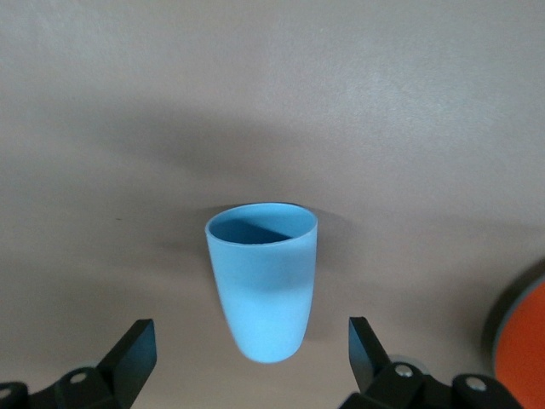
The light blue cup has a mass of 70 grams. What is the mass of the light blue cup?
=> 70 grams
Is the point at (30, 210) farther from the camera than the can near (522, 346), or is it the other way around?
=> the point at (30, 210)
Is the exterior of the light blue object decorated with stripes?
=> No, its exterior is plain.
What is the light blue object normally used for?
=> It is normally used for holding a beverage to drink.
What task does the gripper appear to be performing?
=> Approaching a cup to grasp it
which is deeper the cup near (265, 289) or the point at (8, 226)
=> the point at (8, 226)
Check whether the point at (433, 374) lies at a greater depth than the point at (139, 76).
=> yes
